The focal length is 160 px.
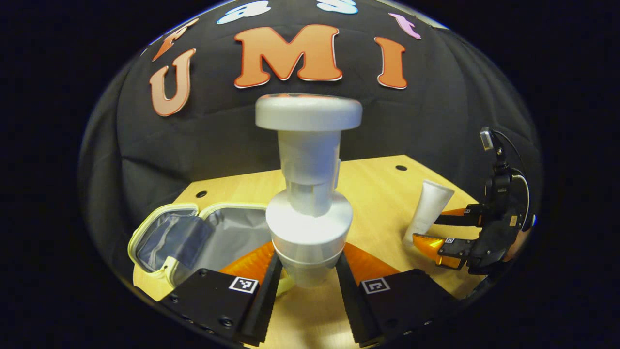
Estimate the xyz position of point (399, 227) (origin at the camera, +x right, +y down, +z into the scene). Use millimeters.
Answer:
(244, 153, 348)

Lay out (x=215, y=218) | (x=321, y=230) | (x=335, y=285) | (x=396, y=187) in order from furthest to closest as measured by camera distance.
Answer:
(x=396, y=187)
(x=215, y=218)
(x=335, y=285)
(x=321, y=230)

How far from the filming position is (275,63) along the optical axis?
380 millimetres

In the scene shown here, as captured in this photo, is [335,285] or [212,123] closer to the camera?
[335,285]

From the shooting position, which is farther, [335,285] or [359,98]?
[359,98]

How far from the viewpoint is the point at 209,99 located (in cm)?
41.4

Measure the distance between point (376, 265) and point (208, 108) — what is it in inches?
26.16

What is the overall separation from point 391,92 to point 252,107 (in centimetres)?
57.8

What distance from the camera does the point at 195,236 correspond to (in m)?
0.278

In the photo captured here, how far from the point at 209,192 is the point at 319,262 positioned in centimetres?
63.1

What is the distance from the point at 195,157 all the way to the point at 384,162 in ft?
2.863

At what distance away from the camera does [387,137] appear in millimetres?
652

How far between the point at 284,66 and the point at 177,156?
2.094ft

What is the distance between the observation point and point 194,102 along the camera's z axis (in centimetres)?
40.2

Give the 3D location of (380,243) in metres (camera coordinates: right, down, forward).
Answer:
(0.166, 0.175, 0.305)

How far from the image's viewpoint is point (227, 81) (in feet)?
1.275

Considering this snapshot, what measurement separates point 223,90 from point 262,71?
0.159 meters

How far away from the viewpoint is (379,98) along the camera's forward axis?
20.64 inches

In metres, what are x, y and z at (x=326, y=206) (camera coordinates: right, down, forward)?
(0.009, 0.017, 0.082)

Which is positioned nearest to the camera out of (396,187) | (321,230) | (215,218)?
(321,230)

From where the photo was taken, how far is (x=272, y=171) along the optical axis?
0.664m

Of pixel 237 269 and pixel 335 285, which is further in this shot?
pixel 335 285

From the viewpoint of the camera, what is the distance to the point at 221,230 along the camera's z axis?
13.83 inches
